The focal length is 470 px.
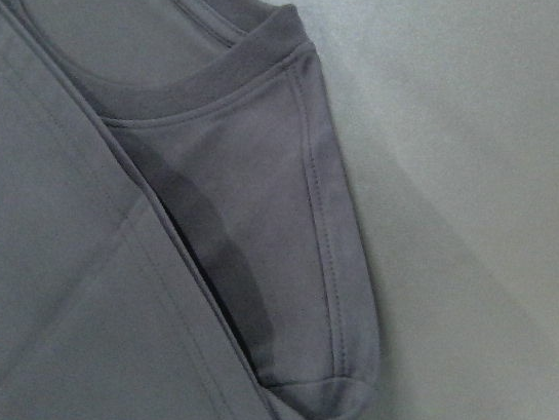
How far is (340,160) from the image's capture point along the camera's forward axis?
0.200 m

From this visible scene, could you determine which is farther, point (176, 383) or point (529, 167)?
point (176, 383)

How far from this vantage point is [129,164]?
224mm

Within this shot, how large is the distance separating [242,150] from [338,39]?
2.47 inches

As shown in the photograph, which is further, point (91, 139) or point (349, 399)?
point (91, 139)

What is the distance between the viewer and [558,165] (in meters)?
0.182

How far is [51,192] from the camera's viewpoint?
0.235 m

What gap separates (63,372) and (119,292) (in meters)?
0.052

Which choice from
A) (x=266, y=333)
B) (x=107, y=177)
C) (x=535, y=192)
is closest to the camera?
(x=535, y=192)

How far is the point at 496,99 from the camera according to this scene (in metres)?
0.187

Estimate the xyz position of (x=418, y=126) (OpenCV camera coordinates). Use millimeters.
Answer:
(57, -34, 194)

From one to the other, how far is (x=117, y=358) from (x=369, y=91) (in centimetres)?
16.8

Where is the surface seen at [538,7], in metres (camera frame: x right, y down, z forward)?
(0.101, -0.079, 0.185)

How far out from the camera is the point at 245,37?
0.210m

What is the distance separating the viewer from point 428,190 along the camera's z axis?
0.631 feet

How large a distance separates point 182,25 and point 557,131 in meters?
0.166

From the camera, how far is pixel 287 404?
0.192 m

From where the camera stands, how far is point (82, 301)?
0.229 m

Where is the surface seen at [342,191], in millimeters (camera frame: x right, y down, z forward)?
(26, -8, 199)

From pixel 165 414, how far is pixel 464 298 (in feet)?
0.460

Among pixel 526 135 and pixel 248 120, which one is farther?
pixel 248 120

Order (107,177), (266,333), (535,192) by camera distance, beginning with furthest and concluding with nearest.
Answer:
(107,177), (266,333), (535,192)

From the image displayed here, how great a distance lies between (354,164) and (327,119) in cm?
2.2
